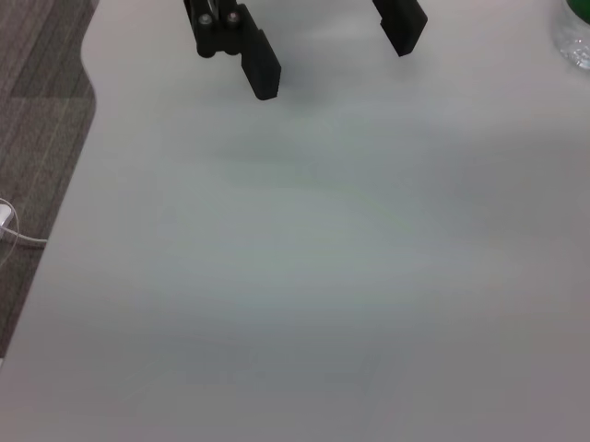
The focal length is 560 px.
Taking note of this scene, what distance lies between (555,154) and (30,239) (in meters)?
1.094

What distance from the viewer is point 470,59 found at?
0.999 ft

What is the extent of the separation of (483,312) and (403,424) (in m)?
0.056

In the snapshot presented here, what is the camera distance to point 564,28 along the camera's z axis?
0.940 feet

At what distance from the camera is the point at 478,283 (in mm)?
233

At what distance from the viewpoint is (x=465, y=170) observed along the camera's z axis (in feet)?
0.869

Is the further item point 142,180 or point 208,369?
point 142,180

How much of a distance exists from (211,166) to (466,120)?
12.9cm

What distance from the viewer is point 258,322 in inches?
9.08

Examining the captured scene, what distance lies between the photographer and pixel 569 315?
0.224 metres

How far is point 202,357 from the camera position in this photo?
224mm

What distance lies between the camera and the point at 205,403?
0.703 ft

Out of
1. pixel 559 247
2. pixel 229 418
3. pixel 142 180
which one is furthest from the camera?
pixel 142 180

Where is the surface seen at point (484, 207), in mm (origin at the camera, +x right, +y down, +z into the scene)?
(83, -7, 253)

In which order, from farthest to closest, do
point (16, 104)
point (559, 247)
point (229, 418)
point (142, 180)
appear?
point (16, 104) > point (142, 180) > point (559, 247) > point (229, 418)

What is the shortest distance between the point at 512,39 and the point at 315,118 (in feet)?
0.395

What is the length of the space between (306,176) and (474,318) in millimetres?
101

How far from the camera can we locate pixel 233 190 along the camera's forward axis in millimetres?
268

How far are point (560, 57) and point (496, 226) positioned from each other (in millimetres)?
116

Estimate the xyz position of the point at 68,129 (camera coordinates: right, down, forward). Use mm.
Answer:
(-526, -210, 1272)

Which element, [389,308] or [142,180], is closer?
[389,308]

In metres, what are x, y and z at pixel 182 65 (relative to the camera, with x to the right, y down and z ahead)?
(-0.067, -0.088, 0.317)

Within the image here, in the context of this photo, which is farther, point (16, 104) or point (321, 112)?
point (16, 104)
